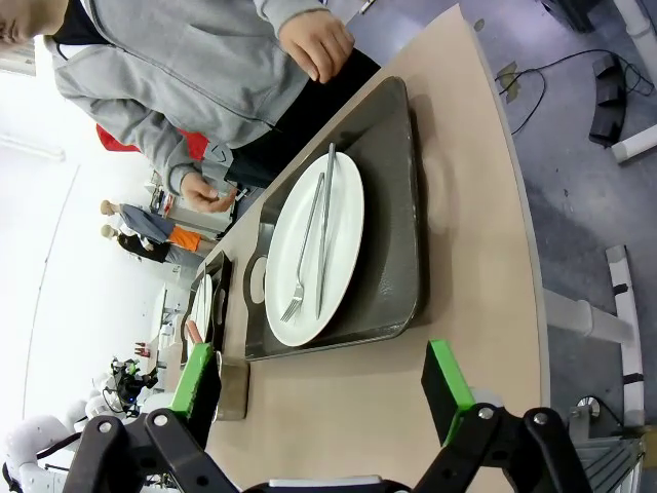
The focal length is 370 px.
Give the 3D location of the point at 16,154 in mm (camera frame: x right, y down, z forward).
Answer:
(-4156, -1310, 3551)

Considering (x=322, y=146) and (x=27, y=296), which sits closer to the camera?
(x=322, y=146)

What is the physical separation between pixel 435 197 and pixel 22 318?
498.5 centimetres

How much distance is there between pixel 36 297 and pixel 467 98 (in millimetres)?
5018

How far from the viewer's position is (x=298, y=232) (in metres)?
0.555

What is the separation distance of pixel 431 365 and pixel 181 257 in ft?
17.511

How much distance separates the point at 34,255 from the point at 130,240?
139.8 centimetres

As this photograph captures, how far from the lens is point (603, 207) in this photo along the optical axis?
35.16 inches

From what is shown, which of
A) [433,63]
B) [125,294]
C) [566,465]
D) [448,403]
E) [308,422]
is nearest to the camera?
[566,465]

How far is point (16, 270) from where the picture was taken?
3.425 meters

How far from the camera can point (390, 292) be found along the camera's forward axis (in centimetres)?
34.6

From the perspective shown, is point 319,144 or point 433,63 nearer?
point 433,63

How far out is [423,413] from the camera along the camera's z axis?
27.9cm

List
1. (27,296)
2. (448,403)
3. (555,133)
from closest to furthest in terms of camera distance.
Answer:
(448,403)
(555,133)
(27,296)

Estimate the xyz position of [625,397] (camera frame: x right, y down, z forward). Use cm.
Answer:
(79.4, 38.8, 71.2)

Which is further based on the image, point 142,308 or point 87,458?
point 142,308

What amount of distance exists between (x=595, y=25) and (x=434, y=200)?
1301 millimetres

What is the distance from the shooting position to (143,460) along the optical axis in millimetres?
83

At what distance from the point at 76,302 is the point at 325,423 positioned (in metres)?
4.842

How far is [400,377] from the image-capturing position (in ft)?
1.030

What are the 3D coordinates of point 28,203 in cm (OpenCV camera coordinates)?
(-387.1, -63.3, 362.9)

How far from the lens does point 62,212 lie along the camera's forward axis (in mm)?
3981

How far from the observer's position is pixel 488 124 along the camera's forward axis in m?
0.292
